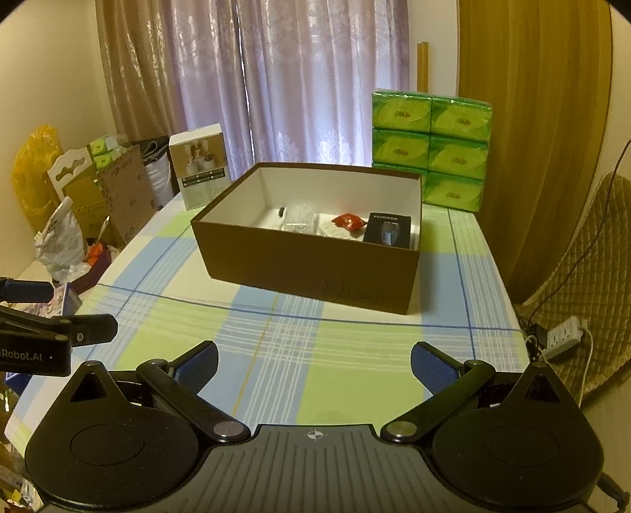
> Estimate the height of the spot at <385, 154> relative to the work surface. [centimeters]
10.5 centimeters
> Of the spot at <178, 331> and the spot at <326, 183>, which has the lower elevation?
the spot at <178, 331>
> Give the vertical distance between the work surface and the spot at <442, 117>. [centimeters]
20.8 centimeters
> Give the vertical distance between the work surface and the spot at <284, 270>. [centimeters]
5.0 centimeters
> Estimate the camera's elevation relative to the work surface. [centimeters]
33.2 centimeters
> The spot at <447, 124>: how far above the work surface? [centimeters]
19.4 centimeters
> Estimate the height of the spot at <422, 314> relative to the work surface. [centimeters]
0.0 centimeters
